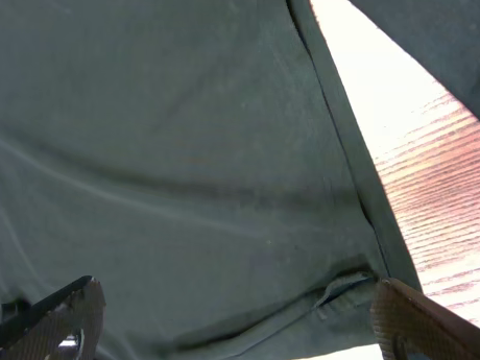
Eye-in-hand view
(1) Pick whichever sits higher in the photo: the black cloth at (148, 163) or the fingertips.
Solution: The black cloth at (148, 163).
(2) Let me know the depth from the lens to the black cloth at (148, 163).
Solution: 27.9 cm.
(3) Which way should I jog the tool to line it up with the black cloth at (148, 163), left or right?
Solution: Left.
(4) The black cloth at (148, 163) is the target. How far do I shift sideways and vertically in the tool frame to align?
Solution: Left: 7.4 cm / down: 3.8 cm.
